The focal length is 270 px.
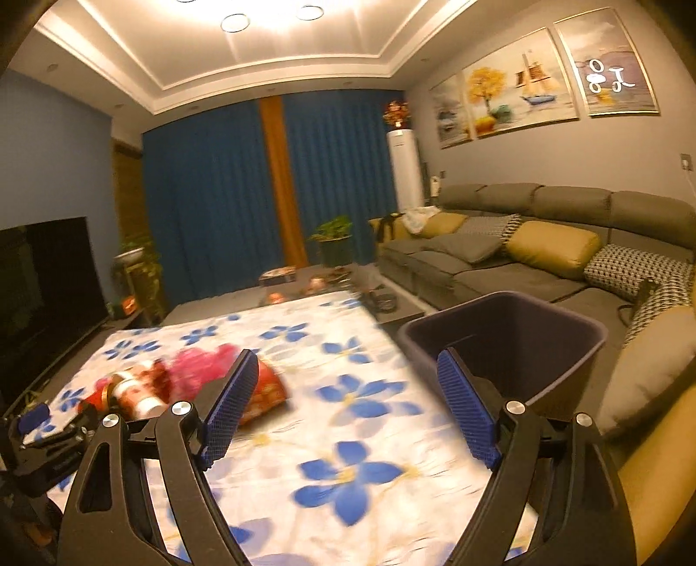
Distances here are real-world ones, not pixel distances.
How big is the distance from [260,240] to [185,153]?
1548 mm

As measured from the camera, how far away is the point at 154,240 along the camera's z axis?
2.77 m

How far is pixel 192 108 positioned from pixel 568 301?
3.90 m

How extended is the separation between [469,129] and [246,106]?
2.64 m

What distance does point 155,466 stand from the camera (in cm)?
20.5

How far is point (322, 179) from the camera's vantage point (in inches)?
124.35

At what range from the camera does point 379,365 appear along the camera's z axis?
0.38 meters

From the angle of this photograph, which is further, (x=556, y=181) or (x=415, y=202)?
(x=415, y=202)

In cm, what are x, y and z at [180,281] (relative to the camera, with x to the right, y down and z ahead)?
(-211.8, -4.6, 297.8)

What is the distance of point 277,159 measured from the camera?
116.52 inches

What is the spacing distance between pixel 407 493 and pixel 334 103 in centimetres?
373.3

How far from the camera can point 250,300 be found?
2.77m

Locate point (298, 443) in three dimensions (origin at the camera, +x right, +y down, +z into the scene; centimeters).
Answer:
(-5.3, 17.4, 25.6)

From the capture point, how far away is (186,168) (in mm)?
2684

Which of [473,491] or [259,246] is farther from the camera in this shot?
[259,246]

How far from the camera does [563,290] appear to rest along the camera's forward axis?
3.329 ft

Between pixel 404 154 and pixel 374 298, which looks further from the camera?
pixel 404 154
